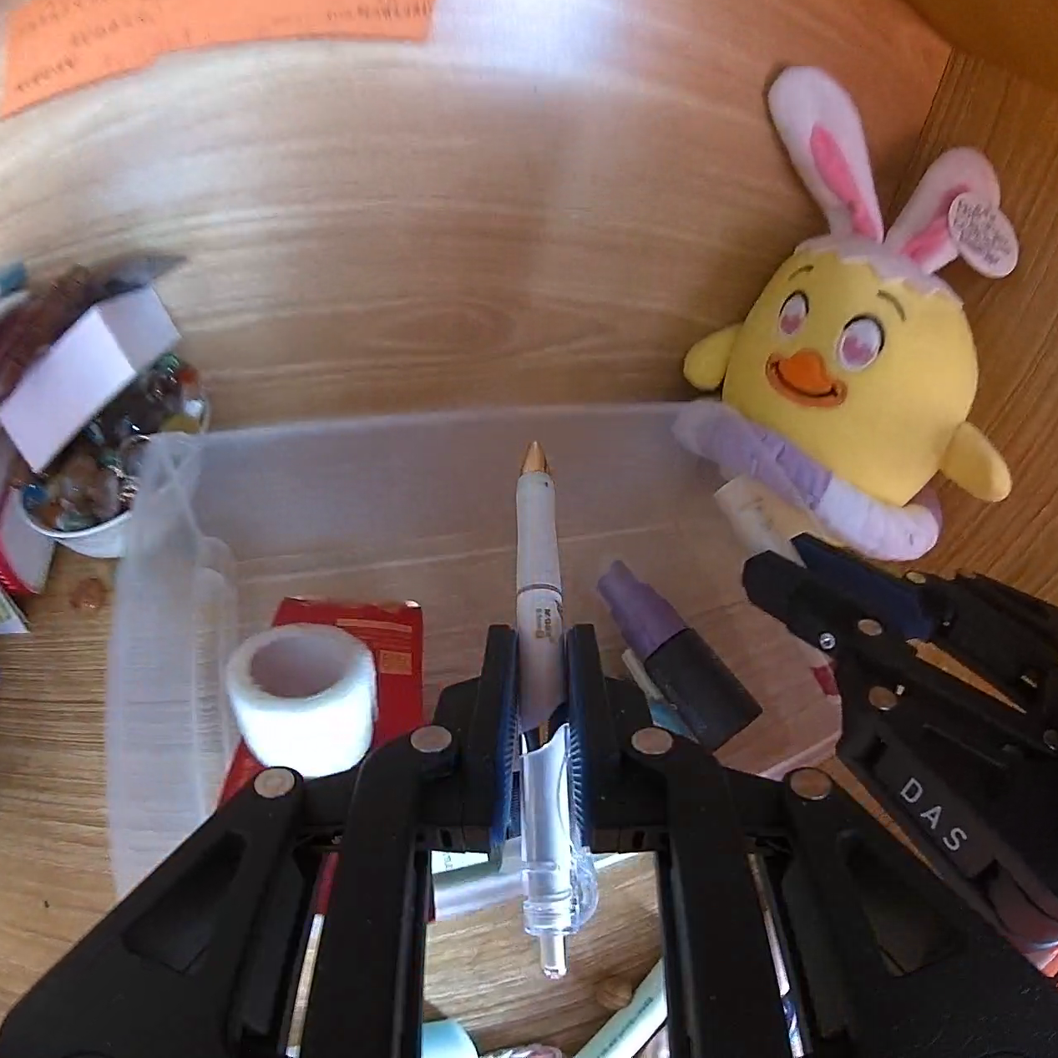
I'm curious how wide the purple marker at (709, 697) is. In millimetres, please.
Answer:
Approximately 23mm.
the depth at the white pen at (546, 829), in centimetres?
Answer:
Roughly 10.2cm from the viewpoint.
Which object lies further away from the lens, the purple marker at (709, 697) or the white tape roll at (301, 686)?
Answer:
It's the purple marker.
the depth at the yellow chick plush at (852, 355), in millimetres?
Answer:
About 207mm.
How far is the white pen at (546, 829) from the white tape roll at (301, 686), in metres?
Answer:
Best guess: 0.070m.
